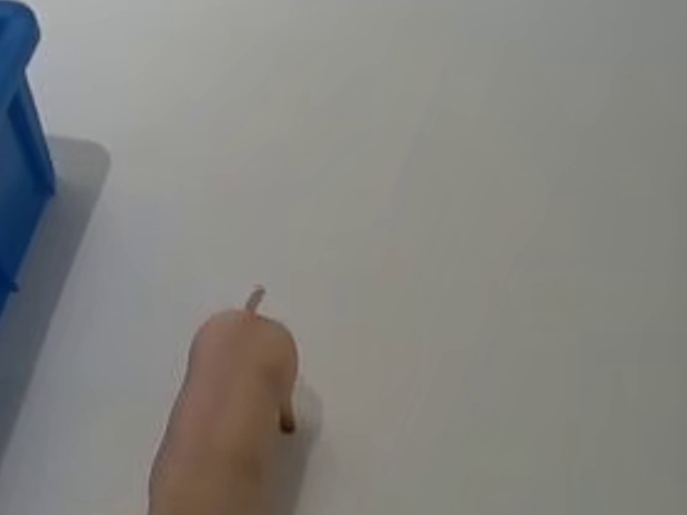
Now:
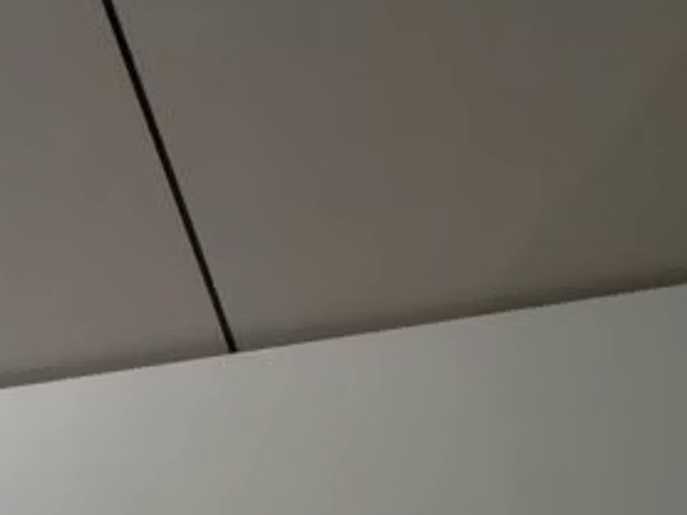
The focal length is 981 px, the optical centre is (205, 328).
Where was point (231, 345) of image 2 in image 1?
out of view
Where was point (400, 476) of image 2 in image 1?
[566, 40]
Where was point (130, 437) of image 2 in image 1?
out of view
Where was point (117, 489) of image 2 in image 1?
out of view
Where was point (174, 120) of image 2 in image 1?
out of view
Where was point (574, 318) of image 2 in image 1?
out of view
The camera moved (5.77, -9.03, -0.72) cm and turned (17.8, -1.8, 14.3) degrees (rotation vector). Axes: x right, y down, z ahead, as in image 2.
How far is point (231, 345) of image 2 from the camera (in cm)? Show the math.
Same point in image 1: out of view, so can't triangulate
Estimated depth ≈ 52.3 cm
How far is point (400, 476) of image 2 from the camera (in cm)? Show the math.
Same point in image 1: (566, 40)
Lens distortion: small
With the camera's turn undone = (566, 40) rotated by (-17.8, 1.8, -14.3) degrees = (539, 269)
Parallax in y = 269 − 476 = -207 px
Pixels from centre = 269 − 328 = -59 px
Depth = (focal length × move down − pixels from centre × move ahead) ÷ parallax = (981 × (-9.03) − (-59) × (-0.72)) ÷ (-207) = (-8858.43 − 42.48) ÷ (-207) = -8900.91 ÷ (-207) = 43.0 cm
